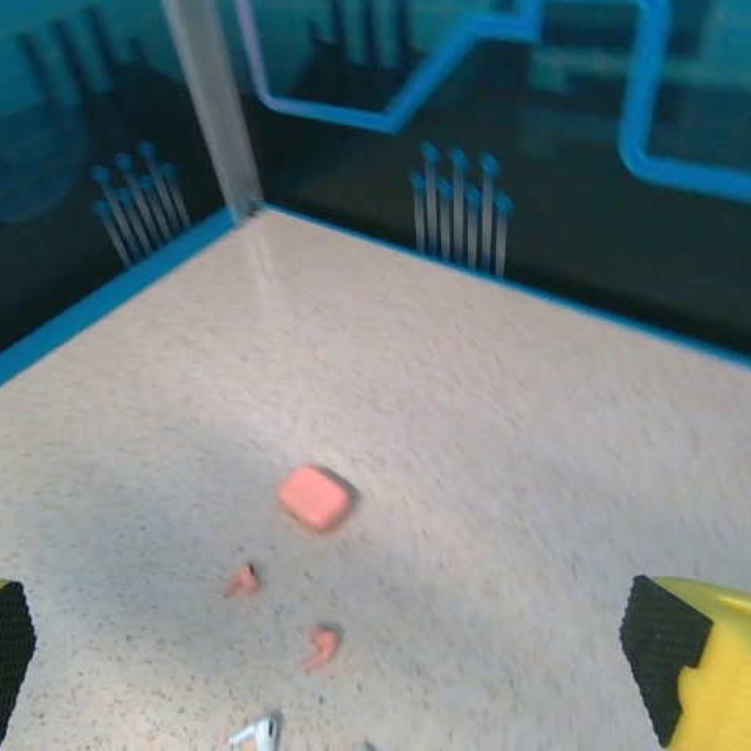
(1) would 0.55 meters of forward travel leave the gripper short of the closed salmon case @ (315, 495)
Solution: No.
(2) What side-to-side motion aligns the claw with the closed salmon case?
Solution: Left: 0.004 meters.
